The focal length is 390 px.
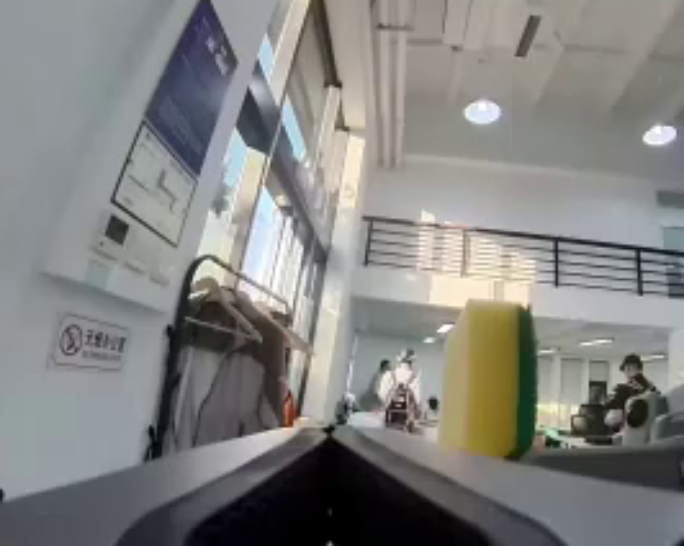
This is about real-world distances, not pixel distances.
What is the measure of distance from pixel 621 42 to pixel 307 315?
16.039 feet

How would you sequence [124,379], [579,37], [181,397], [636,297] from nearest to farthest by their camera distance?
[124,379] → [181,397] → [579,37] → [636,297]

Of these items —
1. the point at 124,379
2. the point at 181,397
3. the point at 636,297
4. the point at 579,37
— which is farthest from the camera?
the point at 636,297

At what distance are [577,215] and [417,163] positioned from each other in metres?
2.335

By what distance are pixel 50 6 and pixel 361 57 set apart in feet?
12.112

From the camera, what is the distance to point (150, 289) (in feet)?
3.054

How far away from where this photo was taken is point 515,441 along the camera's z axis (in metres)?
0.145

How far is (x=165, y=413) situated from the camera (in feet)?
3.429

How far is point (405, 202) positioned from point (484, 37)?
7.684ft

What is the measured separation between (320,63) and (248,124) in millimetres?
2043

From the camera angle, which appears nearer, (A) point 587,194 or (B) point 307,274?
(B) point 307,274

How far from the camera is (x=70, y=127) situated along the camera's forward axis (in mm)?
636

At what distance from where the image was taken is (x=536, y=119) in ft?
16.700

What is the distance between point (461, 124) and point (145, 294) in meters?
5.317

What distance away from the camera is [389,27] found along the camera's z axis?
3.367m

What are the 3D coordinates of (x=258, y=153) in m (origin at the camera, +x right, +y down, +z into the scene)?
(-0.501, -0.716, 2.215)

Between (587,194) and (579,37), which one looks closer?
(579,37)

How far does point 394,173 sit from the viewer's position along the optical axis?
5.346 m

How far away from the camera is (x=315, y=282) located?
13.537 feet

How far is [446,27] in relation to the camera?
11.924 ft

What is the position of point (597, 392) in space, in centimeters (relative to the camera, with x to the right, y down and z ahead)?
(362.7, 175.7, 495.9)

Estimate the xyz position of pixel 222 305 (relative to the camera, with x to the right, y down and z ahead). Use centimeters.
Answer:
(-39.5, 11.1, 125.6)
